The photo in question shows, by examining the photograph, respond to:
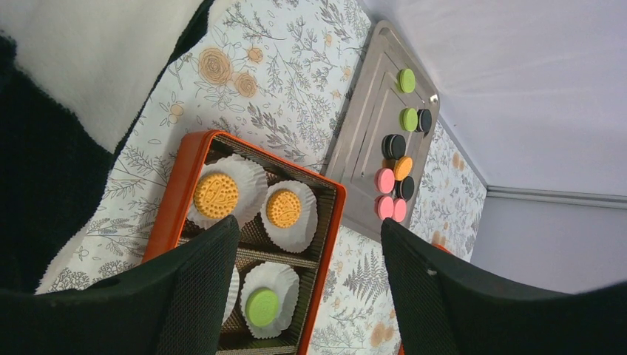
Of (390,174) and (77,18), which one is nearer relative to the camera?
(77,18)

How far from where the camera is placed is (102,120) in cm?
11.0

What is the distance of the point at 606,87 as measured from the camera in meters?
0.505

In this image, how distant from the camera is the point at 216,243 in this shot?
0.115 metres

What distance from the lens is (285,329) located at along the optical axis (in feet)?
1.321

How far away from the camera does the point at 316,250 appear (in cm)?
41.5

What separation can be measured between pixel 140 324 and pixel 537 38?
0.598m

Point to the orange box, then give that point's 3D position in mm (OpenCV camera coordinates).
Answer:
(174, 195), at (-133, 14, 298)

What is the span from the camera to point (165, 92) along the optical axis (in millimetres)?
309

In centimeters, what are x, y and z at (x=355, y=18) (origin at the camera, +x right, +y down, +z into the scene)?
(6.2, -25.5, 49.4)

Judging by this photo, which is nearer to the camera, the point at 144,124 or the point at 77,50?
the point at 77,50

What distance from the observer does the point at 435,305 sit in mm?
85

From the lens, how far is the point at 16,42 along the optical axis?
7.1 centimetres

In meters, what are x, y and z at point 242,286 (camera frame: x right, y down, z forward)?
(-0.086, 0.125, 0.376)

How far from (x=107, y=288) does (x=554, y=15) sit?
0.573 m

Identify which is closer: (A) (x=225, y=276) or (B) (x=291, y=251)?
(A) (x=225, y=276)

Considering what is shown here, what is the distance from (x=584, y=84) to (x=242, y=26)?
54.8 centimetres

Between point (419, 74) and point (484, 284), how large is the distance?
2.027 ft
